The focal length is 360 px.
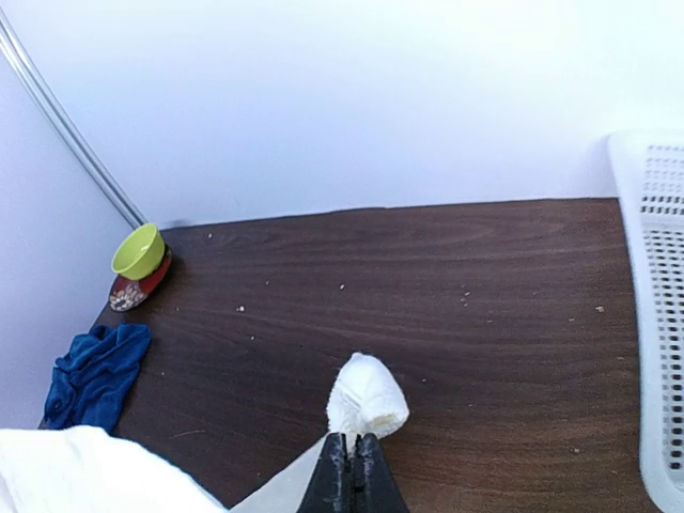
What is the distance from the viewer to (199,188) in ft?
1.907

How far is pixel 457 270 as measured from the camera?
378 mm

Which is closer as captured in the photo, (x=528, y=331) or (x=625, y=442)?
(x=625, y=442)

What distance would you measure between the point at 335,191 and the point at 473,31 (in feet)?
0.936

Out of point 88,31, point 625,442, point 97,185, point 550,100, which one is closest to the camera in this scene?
point 625,442

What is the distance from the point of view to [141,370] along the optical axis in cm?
43.7

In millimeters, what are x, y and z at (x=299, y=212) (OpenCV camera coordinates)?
(-73, -65, 553)

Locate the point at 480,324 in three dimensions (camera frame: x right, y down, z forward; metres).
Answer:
(0.126, 0.067, 0.325)

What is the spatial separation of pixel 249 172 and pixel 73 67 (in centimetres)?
38.1

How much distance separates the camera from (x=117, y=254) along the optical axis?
22.81 inches

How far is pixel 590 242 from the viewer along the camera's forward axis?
33.5 cm

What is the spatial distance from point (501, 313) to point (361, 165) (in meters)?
0.250

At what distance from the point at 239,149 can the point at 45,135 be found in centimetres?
44.0

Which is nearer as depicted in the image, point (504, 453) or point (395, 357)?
point (504, 453)

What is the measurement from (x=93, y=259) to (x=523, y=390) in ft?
2.515

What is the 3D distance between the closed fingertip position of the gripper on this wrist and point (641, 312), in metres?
0.198

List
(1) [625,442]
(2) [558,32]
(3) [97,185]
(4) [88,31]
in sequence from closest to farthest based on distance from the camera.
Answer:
(1) [625,442]
(2) [558,32]
(4) [88,31]
(3) [97,185]

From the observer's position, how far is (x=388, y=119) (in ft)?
1.280

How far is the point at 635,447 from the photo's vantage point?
192 mm

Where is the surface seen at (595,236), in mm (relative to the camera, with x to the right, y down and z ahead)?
(275, -19, 336)

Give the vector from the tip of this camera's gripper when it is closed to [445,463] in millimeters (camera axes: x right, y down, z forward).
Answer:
(76, 112, 157)

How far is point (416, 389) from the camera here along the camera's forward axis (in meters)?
0.304

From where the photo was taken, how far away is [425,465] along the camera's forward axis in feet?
0.833

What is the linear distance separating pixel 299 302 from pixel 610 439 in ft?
1.163

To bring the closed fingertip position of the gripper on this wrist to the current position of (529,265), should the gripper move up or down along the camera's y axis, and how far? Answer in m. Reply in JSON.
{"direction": "up", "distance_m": 0.043}

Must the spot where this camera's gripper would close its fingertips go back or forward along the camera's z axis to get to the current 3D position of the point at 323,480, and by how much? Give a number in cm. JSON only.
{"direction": "back", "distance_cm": 2.5}

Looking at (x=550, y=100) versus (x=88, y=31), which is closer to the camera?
(x=550, y=100)
